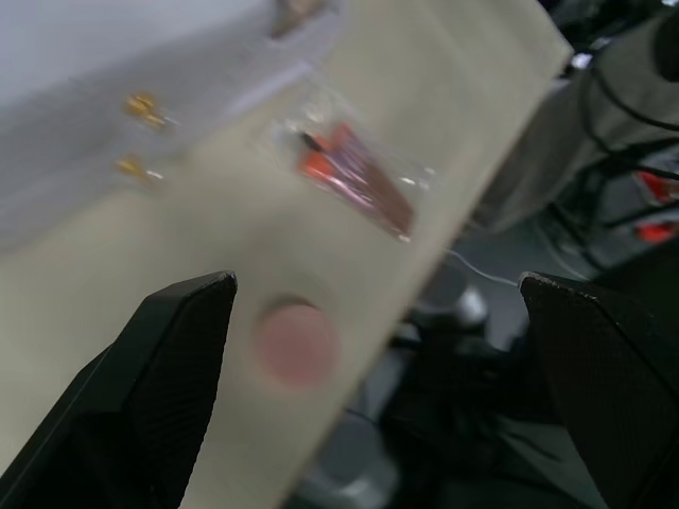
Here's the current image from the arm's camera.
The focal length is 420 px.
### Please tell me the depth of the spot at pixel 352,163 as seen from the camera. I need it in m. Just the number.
0.364

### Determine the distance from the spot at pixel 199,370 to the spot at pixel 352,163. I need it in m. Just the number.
0.305

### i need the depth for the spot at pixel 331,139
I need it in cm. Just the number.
36.1

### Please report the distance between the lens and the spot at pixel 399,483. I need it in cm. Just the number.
40.2

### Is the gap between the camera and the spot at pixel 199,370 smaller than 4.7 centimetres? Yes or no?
No

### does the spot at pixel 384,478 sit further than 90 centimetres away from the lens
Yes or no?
No

